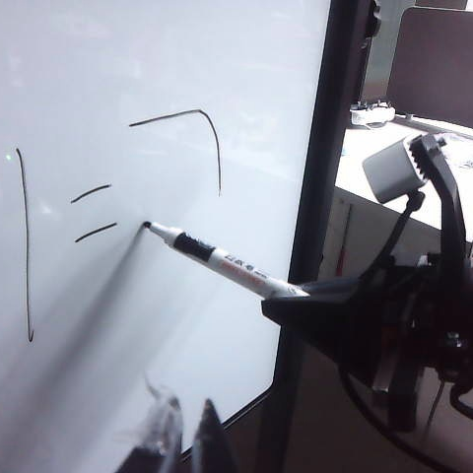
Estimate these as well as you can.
To be level with the answer at pixel [189, 137], the gripper must still advance 9.9 inches.
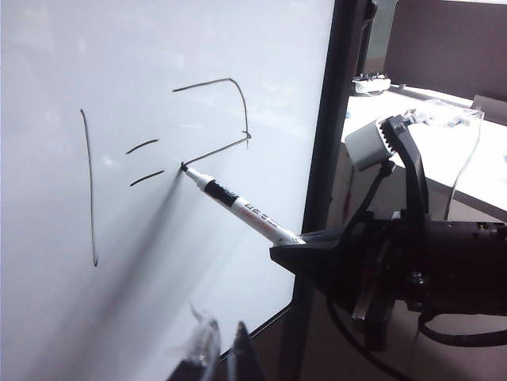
To be level with the answer at pixel [223, 119], the gripper must still advance 10.0 inches.
